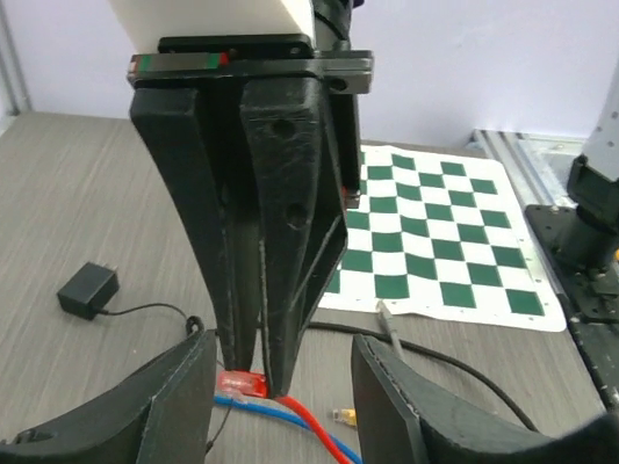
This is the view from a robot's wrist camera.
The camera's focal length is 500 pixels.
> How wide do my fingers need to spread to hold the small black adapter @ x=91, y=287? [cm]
5.5
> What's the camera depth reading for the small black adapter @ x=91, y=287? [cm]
47.8
